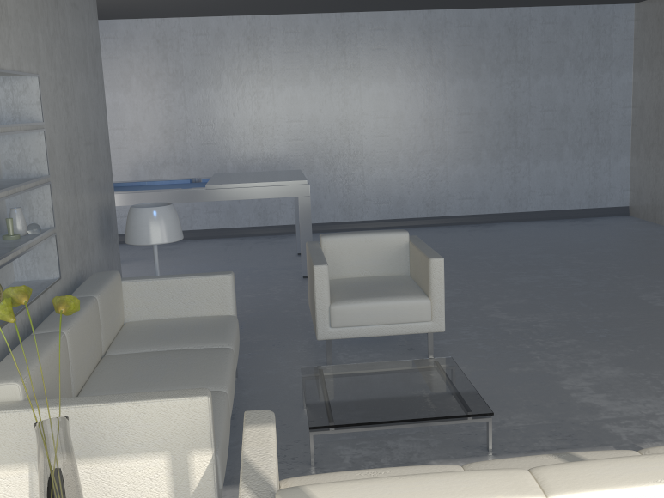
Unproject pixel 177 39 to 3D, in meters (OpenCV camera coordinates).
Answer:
(-1.72, -2.33, 8.47)

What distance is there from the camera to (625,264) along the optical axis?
6.63 m

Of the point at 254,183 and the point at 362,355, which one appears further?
the point at 254,183

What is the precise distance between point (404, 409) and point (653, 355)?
6.10 feet

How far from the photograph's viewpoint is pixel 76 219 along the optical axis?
4.15 meters

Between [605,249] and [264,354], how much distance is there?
411 centimetres

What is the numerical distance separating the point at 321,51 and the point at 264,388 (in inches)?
215

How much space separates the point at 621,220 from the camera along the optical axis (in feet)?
29.4

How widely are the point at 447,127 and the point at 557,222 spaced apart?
1724mm

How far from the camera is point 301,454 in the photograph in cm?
329

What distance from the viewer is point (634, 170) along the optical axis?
909 cm

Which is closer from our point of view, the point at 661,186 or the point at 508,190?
the point at 661,186

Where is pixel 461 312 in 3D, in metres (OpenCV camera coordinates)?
(0.92, 0.45, 5.38)

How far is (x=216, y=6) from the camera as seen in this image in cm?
765

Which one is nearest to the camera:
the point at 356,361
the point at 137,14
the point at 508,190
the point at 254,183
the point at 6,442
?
the point at 6,442

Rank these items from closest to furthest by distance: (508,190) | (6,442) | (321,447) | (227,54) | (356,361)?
(6,442) → (321,447) → (356,361) → (227,54) → (508,190)

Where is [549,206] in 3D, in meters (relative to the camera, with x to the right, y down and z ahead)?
(2.63, -0.51, 9.19)

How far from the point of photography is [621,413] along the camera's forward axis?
3.56m

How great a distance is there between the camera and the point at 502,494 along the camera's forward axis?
1.61m

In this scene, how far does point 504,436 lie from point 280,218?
5849 mm

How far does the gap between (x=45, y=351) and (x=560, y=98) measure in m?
7.58

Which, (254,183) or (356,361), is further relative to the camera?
(254,183)

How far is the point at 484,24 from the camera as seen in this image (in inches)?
344
